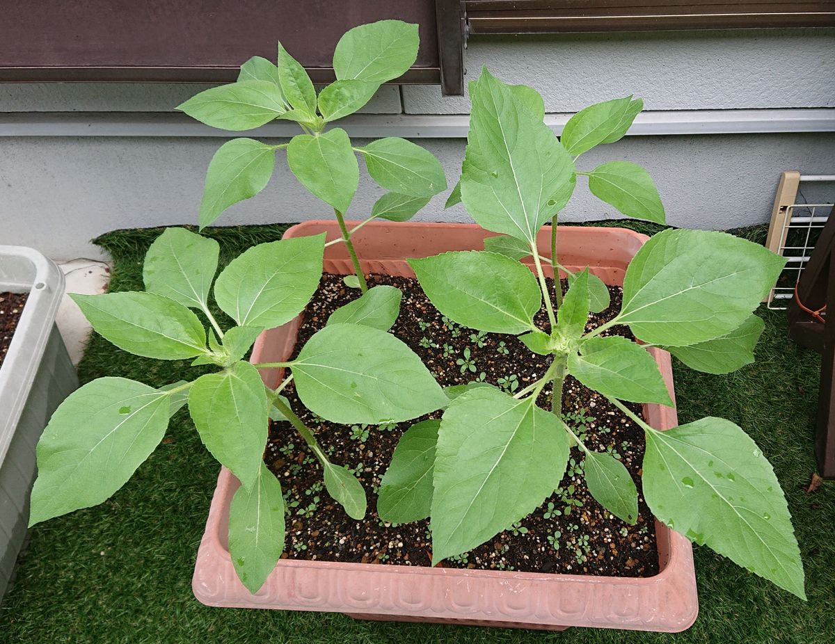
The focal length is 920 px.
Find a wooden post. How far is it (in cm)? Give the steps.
Position in the image: (782, 213)
Opposite edges: (764, 300), (790, 170)
Apparent span = √((790 - 764)² + (300 - 170)²) = 133 px
Actual span ≈ 18.8 cm
Distance from the camera = focal length · actual span / apparent span = 920 · 18.8 / 133 = 130.0 cm
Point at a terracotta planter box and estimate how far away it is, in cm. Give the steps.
Position in the image: (455, 584)
Opposite edges: (330, 221), (518, 626)
Apparent span = √((518 - 330)² + (626 - 221)²) = 447 px
Actual span ≈ 42.0 cm
Distance from the camera = focal length · actual span / apparent span = 920 · 42.0 / 447 = 86.4 cm
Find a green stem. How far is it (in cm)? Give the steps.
Position in the image: (554, 263)
Opposite edges: (552, 216), (559, 308)
Apparent span = √((559 - 552)² + (308 - 216)²) = 92 px
Actual span ≈ 9.3 cm
Distance from the camera = focal length · actual span / apparent span = 920 · 9.3 / 92 = 93.0 cm
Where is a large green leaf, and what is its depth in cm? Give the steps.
Position in the image: (722, 498)
Opposite edges: (657, 431), (804, 598)
Apparent span = √((804 - 657)² + (598 - 431)²) = 222 px
Actual span ≈ 17.0 cm
Distance from the camera = focal length · actual span / apparent span = 920 · 17.0 / 222 = 70.5 cm
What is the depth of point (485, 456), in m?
0.677
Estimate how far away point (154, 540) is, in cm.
113.7
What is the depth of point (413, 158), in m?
0.866
